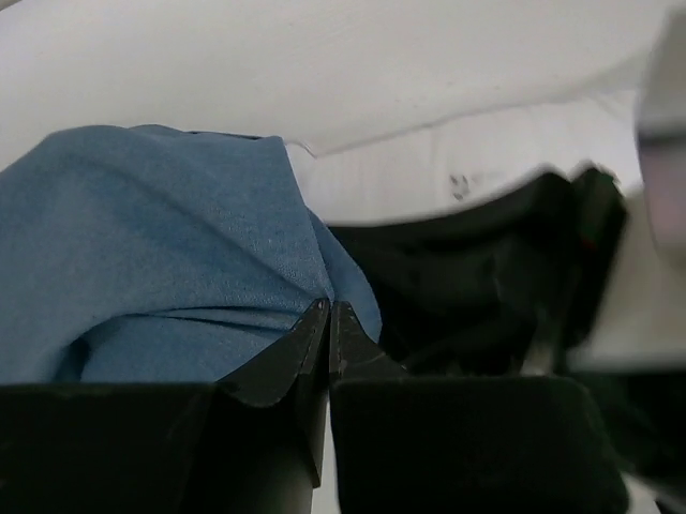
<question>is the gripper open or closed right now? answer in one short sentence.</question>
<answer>the gripper looks closed, with its fingertips together.</answer>
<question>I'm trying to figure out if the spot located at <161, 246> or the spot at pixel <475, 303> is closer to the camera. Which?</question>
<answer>The spot at pixel <475, 303>.</answer>
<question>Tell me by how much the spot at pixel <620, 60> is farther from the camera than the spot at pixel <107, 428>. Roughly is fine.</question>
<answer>Around 39 cm.</answer>
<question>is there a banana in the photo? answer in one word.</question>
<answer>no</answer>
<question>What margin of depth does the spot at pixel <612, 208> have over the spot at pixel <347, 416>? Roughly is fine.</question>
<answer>Around 9 cm.</answer>
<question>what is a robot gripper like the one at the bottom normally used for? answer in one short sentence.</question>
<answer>it's used for grabbing and holding things.</answer>
